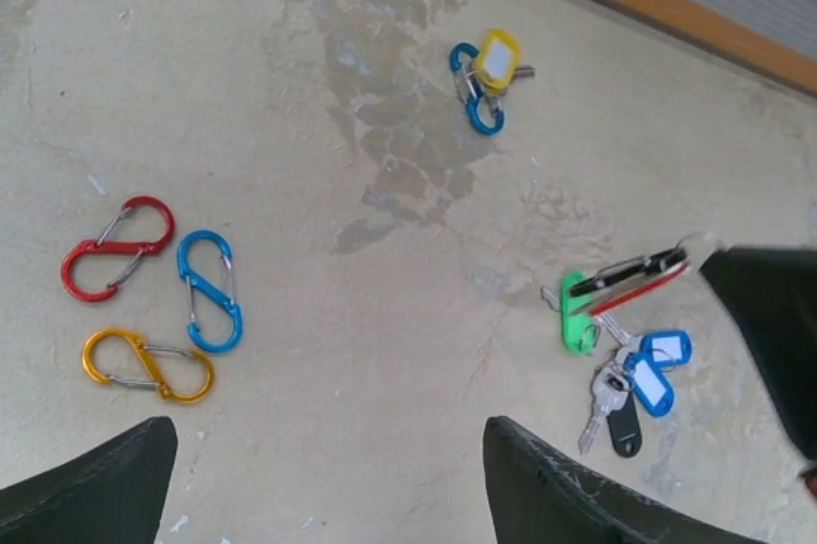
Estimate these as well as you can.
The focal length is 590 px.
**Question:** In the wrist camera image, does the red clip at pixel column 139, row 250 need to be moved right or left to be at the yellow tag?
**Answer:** Right.

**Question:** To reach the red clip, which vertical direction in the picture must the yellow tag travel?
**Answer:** Down.

